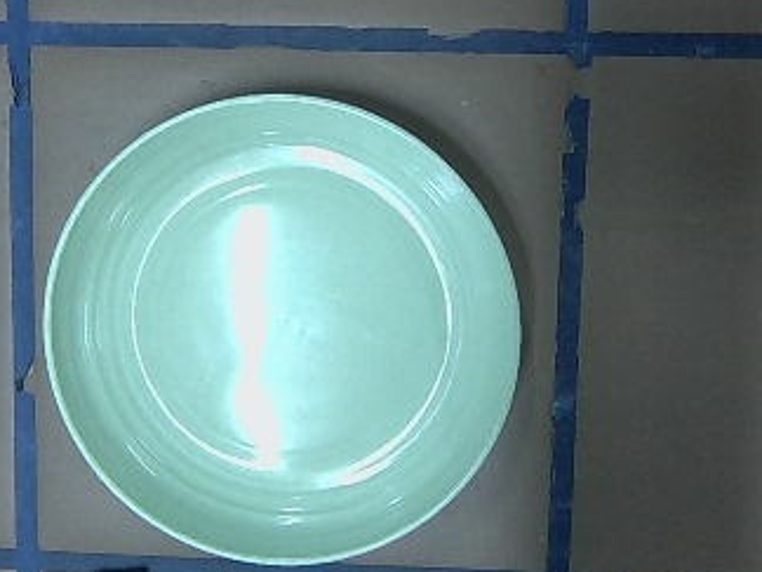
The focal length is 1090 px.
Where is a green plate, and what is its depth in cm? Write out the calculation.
Position in the image: (281, 358)
Opposite edges: (43, 329), (520, 329)
Size in pixels = 520 - 43 = 477 px
Physical size ≈ 20.7 cm
Distance = focal length * physical size / size in pixels = 1090 * 20.7 / 477 = 47.3 cm
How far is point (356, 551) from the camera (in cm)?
47.6
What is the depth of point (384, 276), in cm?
47.6
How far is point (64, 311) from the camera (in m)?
0.474
